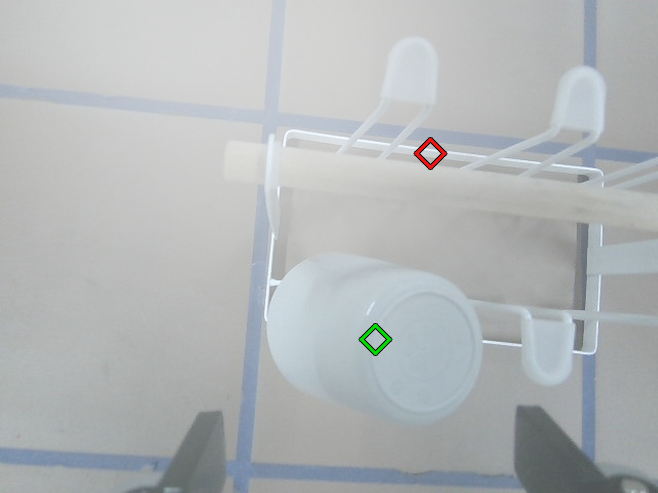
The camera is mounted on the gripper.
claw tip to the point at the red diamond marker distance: 221 mm
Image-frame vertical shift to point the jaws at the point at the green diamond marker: up
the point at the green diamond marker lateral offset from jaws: 3 mm right
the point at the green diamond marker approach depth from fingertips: 8 mm
